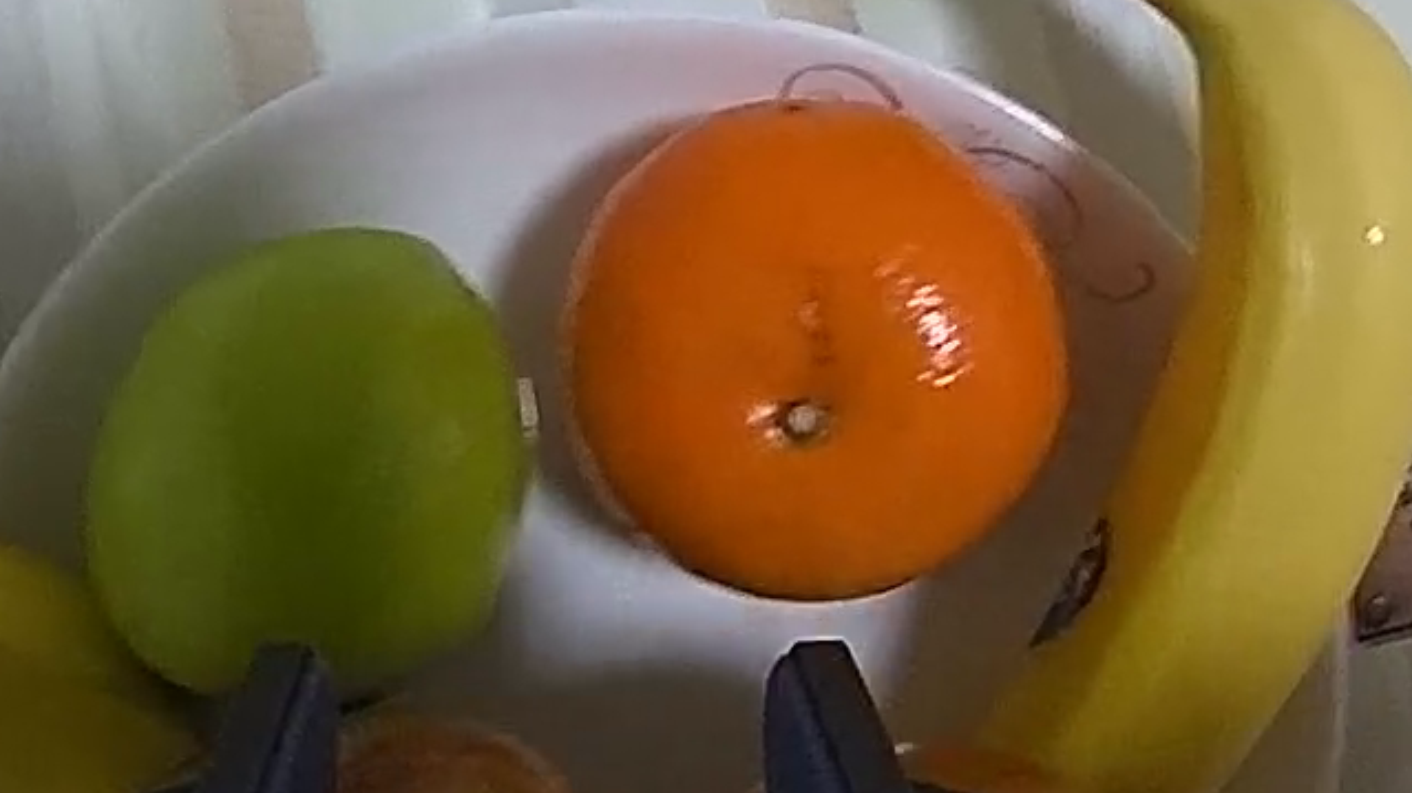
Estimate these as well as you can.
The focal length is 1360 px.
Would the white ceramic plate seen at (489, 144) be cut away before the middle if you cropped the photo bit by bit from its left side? yes
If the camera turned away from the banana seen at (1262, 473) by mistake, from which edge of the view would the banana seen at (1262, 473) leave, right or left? right
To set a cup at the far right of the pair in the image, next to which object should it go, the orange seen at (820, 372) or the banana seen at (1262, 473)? the banana
